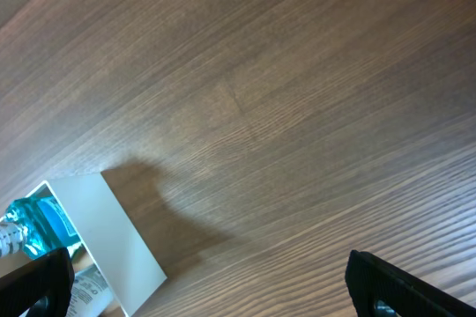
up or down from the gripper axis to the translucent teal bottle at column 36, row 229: down
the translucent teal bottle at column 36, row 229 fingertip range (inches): 11.3
